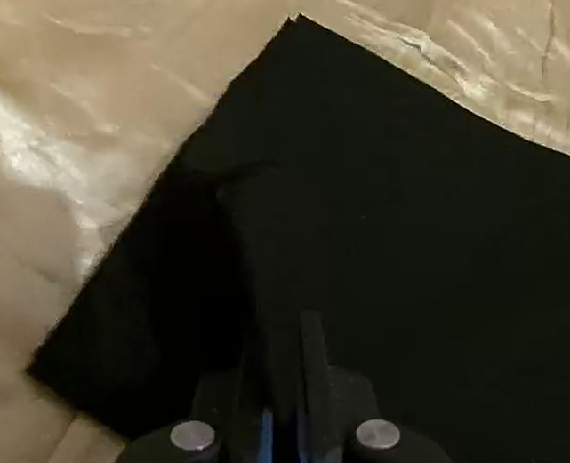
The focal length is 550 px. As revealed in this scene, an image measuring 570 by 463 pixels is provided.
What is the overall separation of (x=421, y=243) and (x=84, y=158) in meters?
0.10

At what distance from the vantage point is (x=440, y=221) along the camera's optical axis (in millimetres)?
164

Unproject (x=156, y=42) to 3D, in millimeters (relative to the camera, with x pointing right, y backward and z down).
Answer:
(-45, -178, -65)

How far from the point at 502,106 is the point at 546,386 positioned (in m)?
0.13

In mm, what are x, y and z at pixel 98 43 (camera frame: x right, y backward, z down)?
(-64, -170, -63)

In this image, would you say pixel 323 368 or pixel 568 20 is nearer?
pixel 323 368

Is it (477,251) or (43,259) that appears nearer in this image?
(43,259)

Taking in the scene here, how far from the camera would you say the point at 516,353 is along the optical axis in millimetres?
145

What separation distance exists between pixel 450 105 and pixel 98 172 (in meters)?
0.13

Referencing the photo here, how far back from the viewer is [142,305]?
0.13 meters

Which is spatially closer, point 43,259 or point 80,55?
point 43,259

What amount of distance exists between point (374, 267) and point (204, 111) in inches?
2.80

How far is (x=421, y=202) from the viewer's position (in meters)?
0.17

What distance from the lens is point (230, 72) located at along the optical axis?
7.07 inches

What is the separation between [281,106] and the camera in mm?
175

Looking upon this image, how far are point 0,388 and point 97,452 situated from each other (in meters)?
0.03

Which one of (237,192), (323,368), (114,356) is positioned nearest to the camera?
(323,368)

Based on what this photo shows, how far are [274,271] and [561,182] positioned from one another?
121 millimetres

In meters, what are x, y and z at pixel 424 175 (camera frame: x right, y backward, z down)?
(0.045, -0.172, -0.018)

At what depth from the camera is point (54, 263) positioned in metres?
0.13

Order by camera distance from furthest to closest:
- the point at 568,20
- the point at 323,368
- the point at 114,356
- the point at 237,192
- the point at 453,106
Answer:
1. the point at 568,20
2. the point at 453,106
3. the point at 237,192
4. the point at 114,356
5. the point at 323,368

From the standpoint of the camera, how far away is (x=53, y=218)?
13.4 cm

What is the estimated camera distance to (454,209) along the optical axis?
0.17 m
